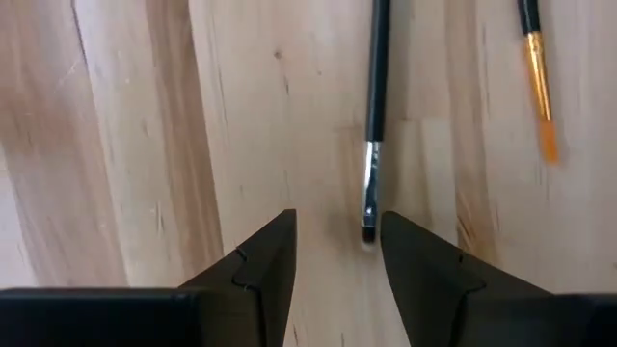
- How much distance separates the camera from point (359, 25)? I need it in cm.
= 10.6
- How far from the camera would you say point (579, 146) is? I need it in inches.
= 4.1
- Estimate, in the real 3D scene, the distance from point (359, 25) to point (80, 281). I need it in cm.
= 15.0
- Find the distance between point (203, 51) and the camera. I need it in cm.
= 11.3
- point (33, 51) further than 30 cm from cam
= Nope
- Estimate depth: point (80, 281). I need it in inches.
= 5.1
